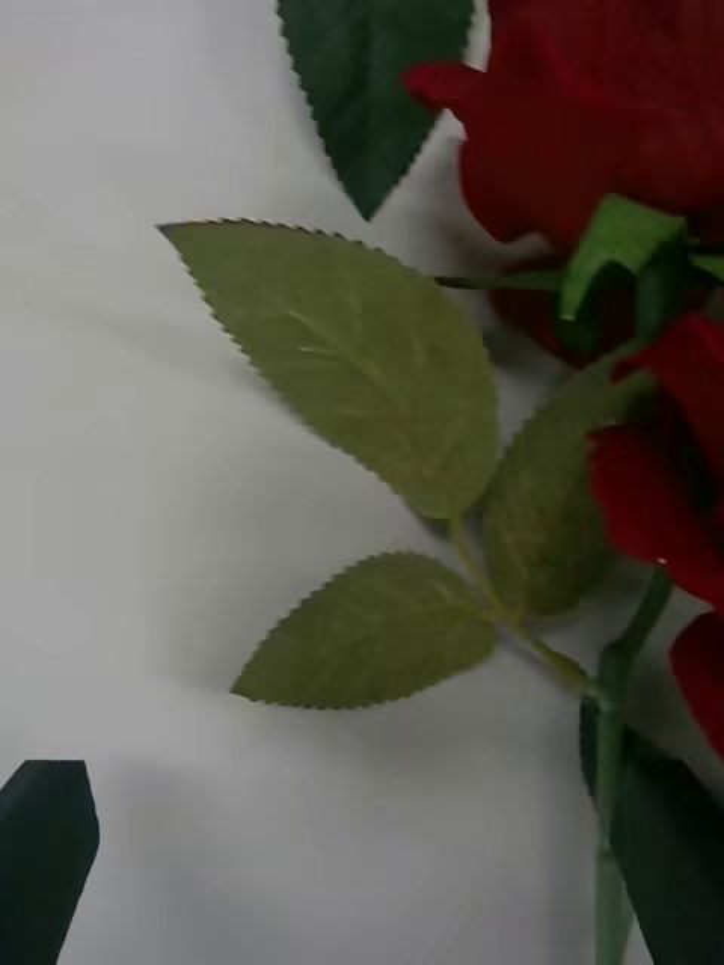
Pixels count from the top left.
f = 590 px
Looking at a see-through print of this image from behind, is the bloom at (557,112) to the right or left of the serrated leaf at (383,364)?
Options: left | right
left
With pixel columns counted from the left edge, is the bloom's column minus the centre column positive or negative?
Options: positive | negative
positive
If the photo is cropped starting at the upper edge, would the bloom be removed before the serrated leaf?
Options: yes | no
yes
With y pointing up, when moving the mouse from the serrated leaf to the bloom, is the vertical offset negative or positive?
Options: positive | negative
positive
